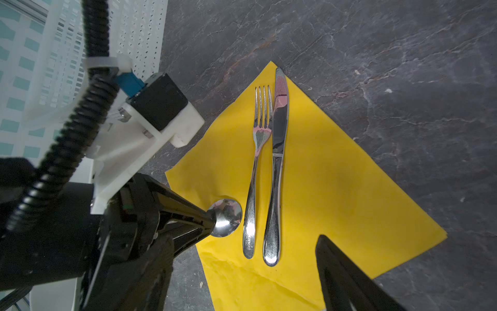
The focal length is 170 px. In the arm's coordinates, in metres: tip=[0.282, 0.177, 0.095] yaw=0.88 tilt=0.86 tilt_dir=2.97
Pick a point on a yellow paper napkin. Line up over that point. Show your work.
Yellow paper napkin: pixel (342, 200)
Spot straight below the gripper: (285, 225)
Gap right in the image ≈ 0.050 m
Gap up in the image ≈ 0.022 m
Image right, in the arm's axes = (cos(yaw), sin(yaw)) = (cos(0.88), sin(0.88)) = (0.637, 0.771)
Image up, in the arm's axes = (-sin(yaw), cos(yaw)) = (-0.771, 0.637)
Move = gap right · image right + gap up · image up = 0.050 · (0.637, 0.771) + 0.022 · (-0.771, 0.637) = (0.015, 0.053) m
New position = tip + move = (0.282, 0.177) + (0.015, 0.053) = (0.297, 0.230) m
Distance to move = √(0.015² + 0.053²) = 0.055 m
Already lined up (within 0.02 m)? 0.055 ≥ 0.02, so no
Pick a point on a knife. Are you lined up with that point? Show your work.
Knife: pixel (271, 246)
Spot straight below the gripper: (285, 225)
Gap right in the image ≈ -0.014 m
Gap up in the image ≈ -0.018 m
Image right, in the arm's axes = (cos(yaw), sin(yaw)) = (cos(0.88), sin(0.88)) = (0.637, 0.771)
Image up, in the arm's axes = (-sin(yaw), cos(yaw)) = (-0.771, 0.637)
Move = gap right · image right + gap up · image up = -0.014 · (0.637, 0.771) + (-0.018) · (-0.771, 0.637) = (0.005, -0.022) m
New position = tip + move = (0.282, 0.177) + (0.005, -0.022) = (0.287, 0.155) m
Distance to move = √(0.005² + (-0.022)²) = 0.023 m
Lined up (within 0.02 m)? 0.023 ≥ 0.02, so no
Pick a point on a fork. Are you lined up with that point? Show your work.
Fork: pixel (263, 117)
Spot straight below the gripper: (285, 225)
Gap right in the image ≈ -0.017 m
Gap up in the image ≈ 0.105 m
Image right, in the arm's axes = (cos(yaw), sin(yaw)) = (cos(0.88), sin(0.88)) = (0.637, 0.771)
Image up, in the arm's axes = (-sin(yaw), cos(yaw)) = (-0.771, 0.637)
Move = gap right · image right + gap up · image up = -0.017 · (0.637, 0.771) + 0.105 · (-0.771, 0.637) = (-0.092, 0.054) m
New position = tip + move = (0.282, 0.177) + (-0.092, 0.054) = (0.190, 0.231) m
Distance to move = √((-0.092)² + 0.054²) = 0.107 m
Lined up (within 0.02 m)? 0.107 ≥ 0.02, so no
